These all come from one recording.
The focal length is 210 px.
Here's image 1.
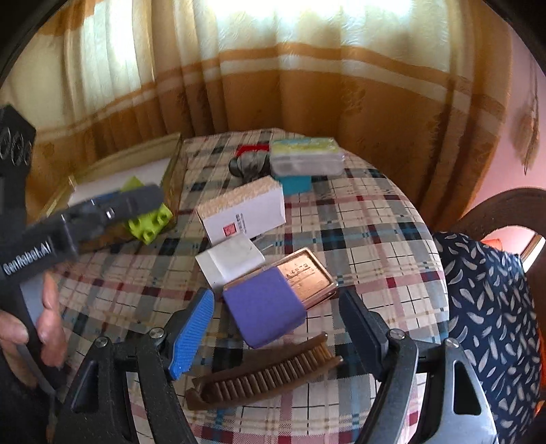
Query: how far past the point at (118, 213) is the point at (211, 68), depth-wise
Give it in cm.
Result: 30.6 cm
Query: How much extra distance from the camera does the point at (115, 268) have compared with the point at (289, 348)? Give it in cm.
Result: 5.7 cm
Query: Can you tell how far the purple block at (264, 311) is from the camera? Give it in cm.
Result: 11.4 cm
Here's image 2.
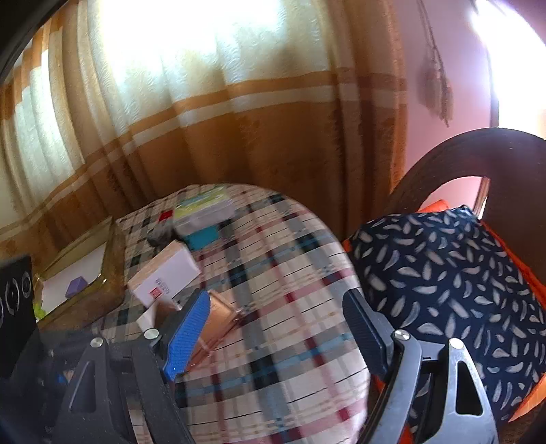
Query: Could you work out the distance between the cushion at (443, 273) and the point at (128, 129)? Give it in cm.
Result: 76.1 cm
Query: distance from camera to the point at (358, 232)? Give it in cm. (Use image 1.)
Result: 18.8 cm
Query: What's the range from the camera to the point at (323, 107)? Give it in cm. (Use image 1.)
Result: 41.8 cm
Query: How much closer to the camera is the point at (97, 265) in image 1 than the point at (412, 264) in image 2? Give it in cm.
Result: 5.8 cm
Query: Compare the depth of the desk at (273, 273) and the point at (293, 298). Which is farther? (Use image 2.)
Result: the desk at (273, 273)
